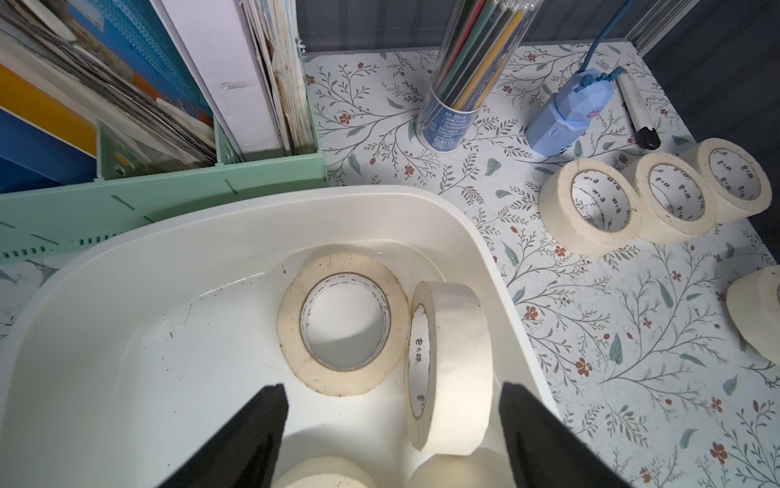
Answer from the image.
Q1. Determine whether the flat roll @ (x=341, y=323) is within 30 cm of the end-effector fingertips. Yes or no?
A1. yes

Q2. How much space is there between your fingertips and the upright roll @ (x=449, y=367)? In cm, please. Leave out the unit.
A2. 8

